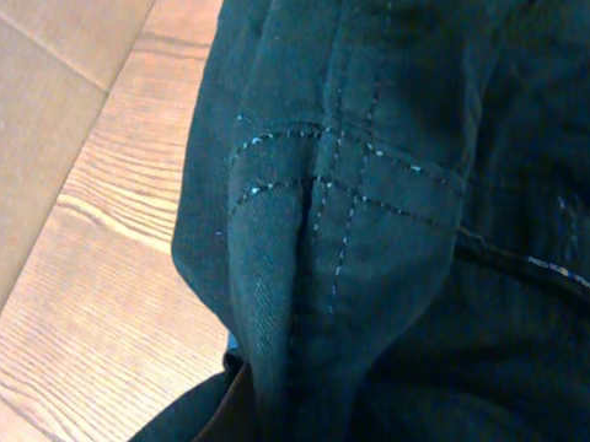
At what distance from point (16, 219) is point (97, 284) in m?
0.12

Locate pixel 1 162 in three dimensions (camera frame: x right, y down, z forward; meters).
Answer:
(-0.280, -0.056, 0.378)

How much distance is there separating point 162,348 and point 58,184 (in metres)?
0.23

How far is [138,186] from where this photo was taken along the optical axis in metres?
0.40

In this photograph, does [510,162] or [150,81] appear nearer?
[510,162]

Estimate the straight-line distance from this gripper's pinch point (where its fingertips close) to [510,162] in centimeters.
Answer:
16.8

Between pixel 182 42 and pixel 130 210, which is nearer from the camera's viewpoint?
pixel 130 210

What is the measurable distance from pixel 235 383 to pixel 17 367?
423mm

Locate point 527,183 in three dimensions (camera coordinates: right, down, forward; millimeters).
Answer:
(117, -19, 198)

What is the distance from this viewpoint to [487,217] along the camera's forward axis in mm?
199

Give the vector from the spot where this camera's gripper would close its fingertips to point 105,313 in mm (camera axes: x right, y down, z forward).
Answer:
(-175, 52, 272)

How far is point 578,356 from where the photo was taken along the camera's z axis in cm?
17.8

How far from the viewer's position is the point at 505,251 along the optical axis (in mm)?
193

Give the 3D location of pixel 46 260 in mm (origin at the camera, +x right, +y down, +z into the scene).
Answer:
(-258, 41, 411)

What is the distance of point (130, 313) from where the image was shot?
1.176ft

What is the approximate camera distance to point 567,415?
0.565 ft

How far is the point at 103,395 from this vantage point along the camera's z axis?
34.3 centimetres

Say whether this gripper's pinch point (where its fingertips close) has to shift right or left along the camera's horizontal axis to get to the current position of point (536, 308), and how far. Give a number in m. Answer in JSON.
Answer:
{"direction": "right", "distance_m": 0.114}

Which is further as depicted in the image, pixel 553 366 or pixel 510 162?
pixel 510 162

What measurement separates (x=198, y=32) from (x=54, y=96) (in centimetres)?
16.3

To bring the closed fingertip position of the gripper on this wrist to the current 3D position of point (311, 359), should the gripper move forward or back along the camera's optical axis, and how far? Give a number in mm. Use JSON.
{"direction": "back", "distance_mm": 18}

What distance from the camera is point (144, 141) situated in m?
0.41

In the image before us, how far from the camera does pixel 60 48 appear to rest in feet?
1.30

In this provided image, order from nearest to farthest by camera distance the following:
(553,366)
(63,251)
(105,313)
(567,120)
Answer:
(553,366), (567,120), (105,313), (63,251)

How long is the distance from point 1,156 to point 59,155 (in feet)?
0.18

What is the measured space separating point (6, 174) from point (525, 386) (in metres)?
0.45

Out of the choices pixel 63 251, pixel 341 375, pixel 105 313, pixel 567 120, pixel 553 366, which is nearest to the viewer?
pixel 341 375
